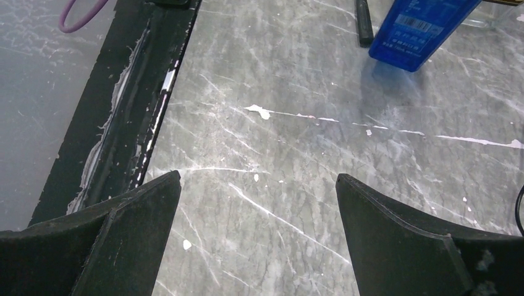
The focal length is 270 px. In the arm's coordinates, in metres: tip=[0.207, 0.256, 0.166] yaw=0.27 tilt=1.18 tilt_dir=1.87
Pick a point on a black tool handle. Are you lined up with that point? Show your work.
Black tool handle: at (364, 28)
Where the gripper would land if it went straight down: (272, 207)
Error right in the picture ≈ 0.123 m
Error up in the picture ≈ 0.226 m
Picture right, in the arm's axes = (cos(yaw), sin(yaw)) = (cos(0.27), sin(0.27)) = (0.964, 0.267)
Picture up, in the arm's axes = (-sin(yaw), cos(yaw)) = (-0.267, 0.964)
Move = error right * picture right + error up * picture up = 0.123 * (0.964, 0.267) + 0.226 * (-0.267, 0.964) = (0.058, 0.251) m
New position = tip + move = (0.207, 0.256) + (0.058, 0.251) = (0.265, 0.507) m
Distance to move = sqrt(0.058^2 + 0.251^2) = 0.258 m
Lined up (within 0.02 m)? 0.258 >= 0.02, so no
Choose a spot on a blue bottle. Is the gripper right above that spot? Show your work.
Blue bottle: at (422, 21)
Where the gripper would land if it went straight down: (272, 207)
Error right in the picture ≈ 0.155 m
Error up in the picture ≈ 0.172 m
Picture right, in the arm's axes = (cos(yaw), sin(yaw)) = (cos(0.27), sin(0.27)) = (0.964, 0.267)
Picture up, in the arm's axes = (-sin(yaw), cos(yaw)) = (-0.267, 0.964)
Move = error right * picture right + error up * picture up = 0.155 * (0.964, 0.267) + 0.172 * (-0.267, 0.964) = (0.103, 0.207) m
New position = tip + move = (0.207, 0.256) + (0.103, 0.207) = (0.310, 0.463) m
Distance to move = sqrt(0.103^2 + 0.207^2) = 0.231 m
Lined up (within 0.02 m)? 0.231 >= 0.02, so no
